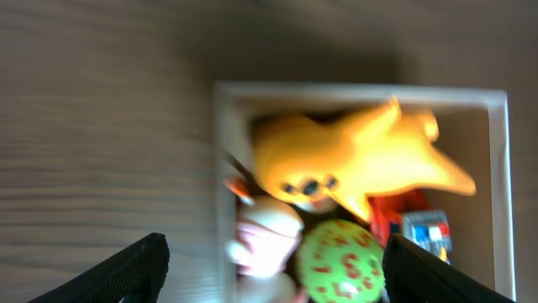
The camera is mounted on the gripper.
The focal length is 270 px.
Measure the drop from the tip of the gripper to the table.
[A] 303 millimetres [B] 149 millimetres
B

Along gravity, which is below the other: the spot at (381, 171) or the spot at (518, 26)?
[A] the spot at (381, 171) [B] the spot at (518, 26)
B

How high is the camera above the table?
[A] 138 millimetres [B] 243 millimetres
B

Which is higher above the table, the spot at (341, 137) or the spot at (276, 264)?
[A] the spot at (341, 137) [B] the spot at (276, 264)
A

